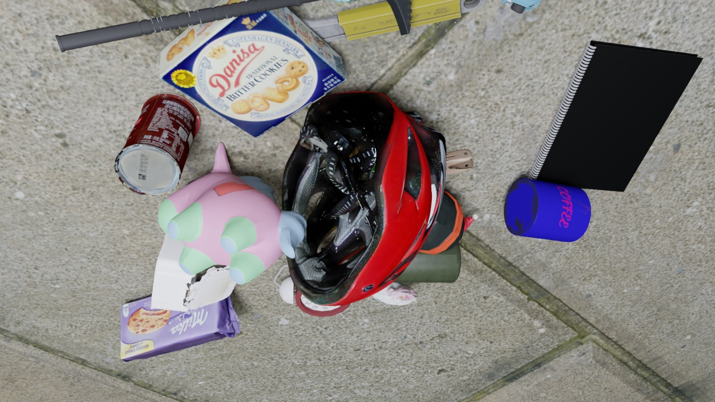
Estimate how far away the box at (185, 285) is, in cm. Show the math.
Opposite edges: (152, 284), (235, 284)
True size ≈ 12.1 cm
Size in pixels = 235 − 152 = 83 px
Focal length ≈ 510 px
Distance from the camera = focal length × true size / size in pixels = 510 × 12.1 / 83 = 74.3 cm
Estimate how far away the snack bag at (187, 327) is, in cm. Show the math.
Opposite edges: (120, 336), (234, 308)
True size ≈ 18.7 cm
Size in pixels = √((234 − 120)² + (336 − 308)²) = 117 px
Distance from the camera = focal length × true size / size in pixels = 510 × 18.7 / 117 = 81.5 cm
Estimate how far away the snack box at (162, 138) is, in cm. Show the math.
Opposite edges: (183, 97), (136, 192)
True size ≈ 12.5 cm
Size in pixels = √((183 − 136)² + (192 − 97)²) = 106 px
Distance from the camera = focal length × true size / size in pixels = 510 × 12.5 / 106 = 60.1 cm
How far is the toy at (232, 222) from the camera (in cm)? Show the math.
Opposite edges: (185, 186), (269, 267)
True size ≈ 14.0 cm
Size in pixels = √((269 − 185)² + (267 − 186)²) = 117 px
Distance from the camera = focal length × true size / size in pixels = 510 × 14.0 / 117 = 61.0 cm
